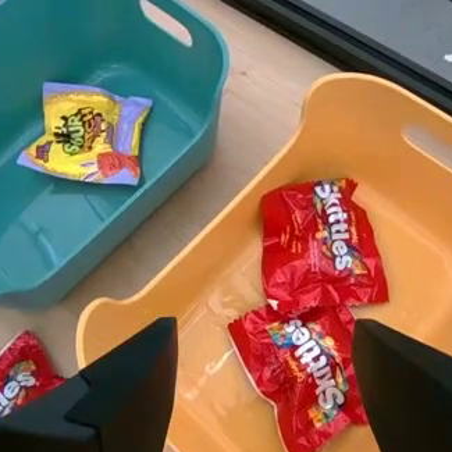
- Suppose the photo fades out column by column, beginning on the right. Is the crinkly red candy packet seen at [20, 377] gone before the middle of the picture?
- No.
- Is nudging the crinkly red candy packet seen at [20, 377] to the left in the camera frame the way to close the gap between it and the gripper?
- No.
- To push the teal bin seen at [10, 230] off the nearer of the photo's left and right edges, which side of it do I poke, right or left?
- Right.
